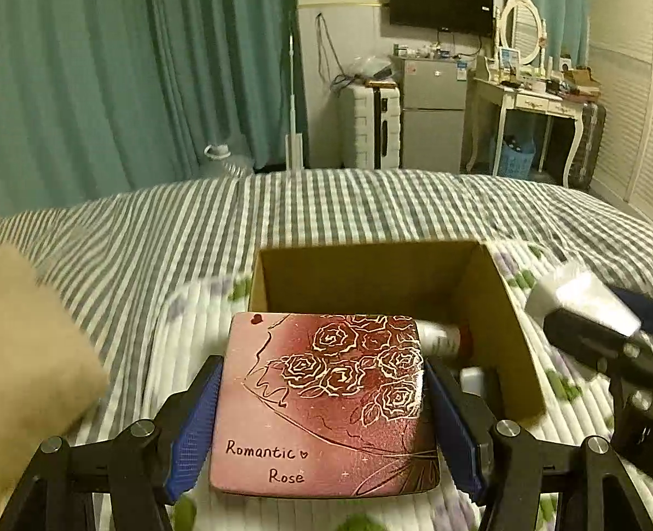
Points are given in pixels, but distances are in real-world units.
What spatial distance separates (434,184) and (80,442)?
0.60 metres

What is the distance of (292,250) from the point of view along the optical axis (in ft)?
0.98

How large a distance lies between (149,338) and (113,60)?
5.201 feet

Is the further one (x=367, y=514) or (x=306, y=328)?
(x=367, y=514)

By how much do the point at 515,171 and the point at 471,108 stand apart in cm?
50.6

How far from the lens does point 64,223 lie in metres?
0.54

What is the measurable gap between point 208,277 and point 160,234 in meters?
0.13

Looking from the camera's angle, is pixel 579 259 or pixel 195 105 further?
pixel 195 105

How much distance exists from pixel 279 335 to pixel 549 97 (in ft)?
7.58

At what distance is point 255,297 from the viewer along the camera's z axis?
0.899 ft

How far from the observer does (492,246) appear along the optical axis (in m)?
0.44

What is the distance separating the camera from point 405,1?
1.56 m

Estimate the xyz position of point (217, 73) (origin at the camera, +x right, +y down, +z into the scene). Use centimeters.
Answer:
(-69.5, -124.0, 183.7)

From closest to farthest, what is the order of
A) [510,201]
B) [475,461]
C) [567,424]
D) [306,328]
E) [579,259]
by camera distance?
[475,461], [306,328], [567,424], [579,259], [510,201]

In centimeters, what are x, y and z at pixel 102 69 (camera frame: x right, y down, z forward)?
(-100.4, -89.4, 107.9)

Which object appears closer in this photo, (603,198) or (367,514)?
(367,514)

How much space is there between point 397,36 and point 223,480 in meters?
2.29

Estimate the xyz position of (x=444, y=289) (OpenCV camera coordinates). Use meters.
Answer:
(0.130, 0.025, 0.356)

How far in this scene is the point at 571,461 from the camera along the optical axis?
5.7cm

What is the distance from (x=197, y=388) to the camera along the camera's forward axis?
0.09 meters

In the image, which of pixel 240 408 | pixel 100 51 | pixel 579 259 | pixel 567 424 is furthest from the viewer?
pixel 100 51

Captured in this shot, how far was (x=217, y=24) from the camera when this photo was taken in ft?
5.37

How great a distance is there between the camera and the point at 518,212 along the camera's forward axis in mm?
505
